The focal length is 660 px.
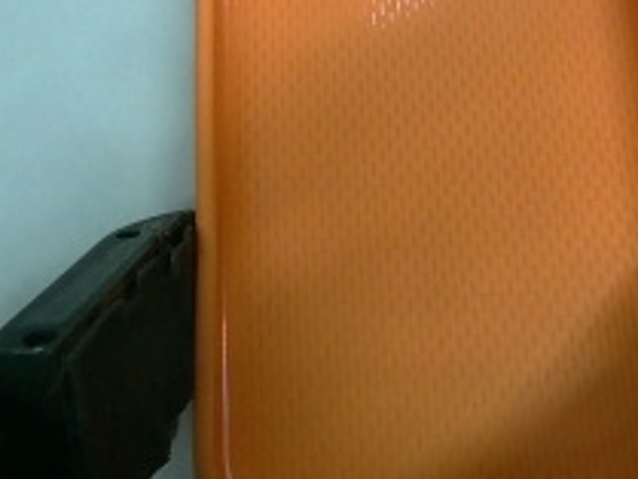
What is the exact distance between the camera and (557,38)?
99 mm

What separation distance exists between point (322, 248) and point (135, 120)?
4.6 centimetres

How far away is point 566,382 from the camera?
0.288 ft

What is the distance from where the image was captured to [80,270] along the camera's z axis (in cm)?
7.9

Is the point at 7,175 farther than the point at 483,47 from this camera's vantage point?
Yes

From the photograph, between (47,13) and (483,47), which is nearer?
(483,47)

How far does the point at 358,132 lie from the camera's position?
0.10m

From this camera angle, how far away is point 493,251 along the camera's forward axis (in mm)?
93

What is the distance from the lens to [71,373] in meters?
0.06

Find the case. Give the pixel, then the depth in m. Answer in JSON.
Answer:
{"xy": [453, 172], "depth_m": 0.096}

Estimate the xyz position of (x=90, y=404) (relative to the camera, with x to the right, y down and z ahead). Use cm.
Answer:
(-2.2, 1.6, 6.7)

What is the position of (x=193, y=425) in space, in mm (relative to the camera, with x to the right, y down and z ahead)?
(-16, 24, 89)

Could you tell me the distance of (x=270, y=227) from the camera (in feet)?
0.32

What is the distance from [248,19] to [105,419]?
0.212 ft

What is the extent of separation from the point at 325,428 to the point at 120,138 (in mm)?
63

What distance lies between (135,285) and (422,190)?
0.138ft

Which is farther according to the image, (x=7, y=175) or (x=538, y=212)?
(x=7, y=175)

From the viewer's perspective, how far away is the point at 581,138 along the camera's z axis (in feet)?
0.31
